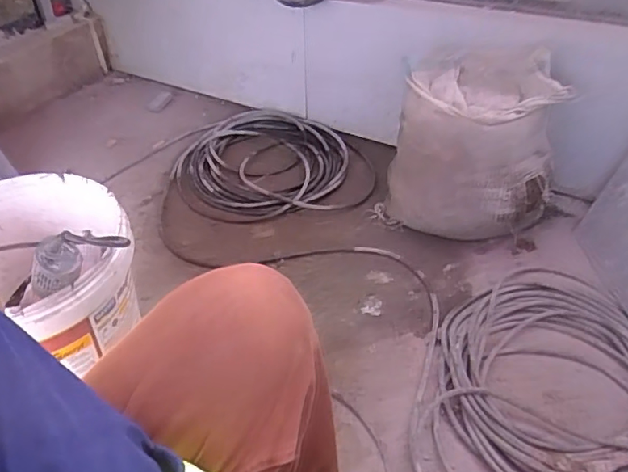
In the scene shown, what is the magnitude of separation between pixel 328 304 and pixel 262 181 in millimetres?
429

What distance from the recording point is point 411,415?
855mm

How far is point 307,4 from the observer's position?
1.250 metres

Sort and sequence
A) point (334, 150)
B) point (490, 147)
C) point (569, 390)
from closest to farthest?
point (569, 390)
point (490, 147)
point (334, 150)

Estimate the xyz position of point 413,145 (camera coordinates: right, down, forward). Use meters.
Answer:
(0.197, -0.185, 1.125)

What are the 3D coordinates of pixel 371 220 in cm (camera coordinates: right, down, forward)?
(12.1, -3.5, 120.1)

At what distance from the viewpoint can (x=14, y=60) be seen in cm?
154.1

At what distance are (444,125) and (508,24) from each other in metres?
0.312

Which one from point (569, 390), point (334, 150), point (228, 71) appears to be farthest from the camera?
point (228, 71)

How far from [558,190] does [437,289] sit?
1.337ft

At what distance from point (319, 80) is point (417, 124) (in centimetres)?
45.7

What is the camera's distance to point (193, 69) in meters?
1.649

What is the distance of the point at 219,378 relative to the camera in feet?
1.055

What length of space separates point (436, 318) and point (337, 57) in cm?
71.7

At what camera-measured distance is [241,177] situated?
1.312 metres

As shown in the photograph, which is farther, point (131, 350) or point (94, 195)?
point (94, 195)

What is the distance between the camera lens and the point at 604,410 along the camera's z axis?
86.5 cm

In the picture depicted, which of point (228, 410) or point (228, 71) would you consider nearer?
point (228, 410)

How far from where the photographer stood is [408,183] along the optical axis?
116.1cm

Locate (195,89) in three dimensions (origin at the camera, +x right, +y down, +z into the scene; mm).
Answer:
(-378, -466, 1677)

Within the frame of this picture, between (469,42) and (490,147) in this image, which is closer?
(490,147)

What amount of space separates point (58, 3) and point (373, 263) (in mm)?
1395

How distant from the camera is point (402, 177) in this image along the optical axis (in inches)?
46.41
